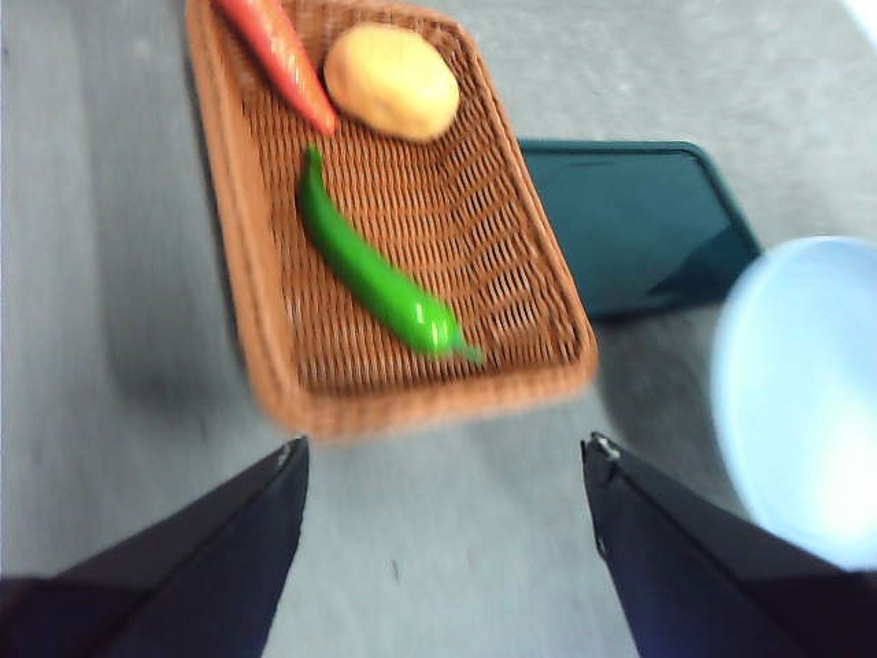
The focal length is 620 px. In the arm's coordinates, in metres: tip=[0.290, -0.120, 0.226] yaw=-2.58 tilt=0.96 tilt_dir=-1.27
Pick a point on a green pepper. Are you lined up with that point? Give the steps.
Green pepper: at (377, 274)
Where the gripper would land if lowered straight down: (296, 604)
Gap right in the picture ≈ 0.017 m
Gap up in the picture ≈ 0.168 m
Picture right, in the arm's axes = (cos(yaw), sin(yaw)) = (cos(-2.58), sin(-2.58)) = (-0.846, -0.533)
Picture up, in the arm's axes = (-sin(yaw), cos(yaw)) = (0.533, -0.846)
Move = gap right × picture right + gap up × picture up = 0.017 × (-0.846, -0.533) + 0.168 × (0.533, -0.846) = (0.075, -0.151) m
New position = tip + move = (0.290, -0.120) + (0.075, -0.151) = (0.365, -0.271) m
Distance to move = √(0.075² + (-0.151)²) = 0.169 m
Lined up (within 0.02 m)? 0.169 ≥ 0.02, so no
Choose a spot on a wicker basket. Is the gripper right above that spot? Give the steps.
Wicker basket: at (233, 247)
Where the gripper would land if lowered straight down: (296, 604)
Gap right in the picture ≈ -0.061 m
Gap up in the picture ≈ 0.152 m
Picture right, in the arm's axes = (cos(yaw), sin(yaw)) = (cos(-2.58), sin(-2.58)) = (-0.846, -0.533)
Picture up, in the arm's axes = (-sin(yaw), cos(yaw)) = (0.533, -0.846)
Move = gap right × picture right + gap up × picture up = -0.061 × (-0.846, -0.533) + 0.152 × (0.533, -0.846) = (0.133, -0.096) m
New position = tip + move = (0.290, -0.120) + (0.133, -0.096) = (0.423, -0.216) m
Distance to move = √(0.133² + (-0.096)²) = 0.164 m
Lined up (within 0.02 m)? 0.164 ≥ 0.02, so no
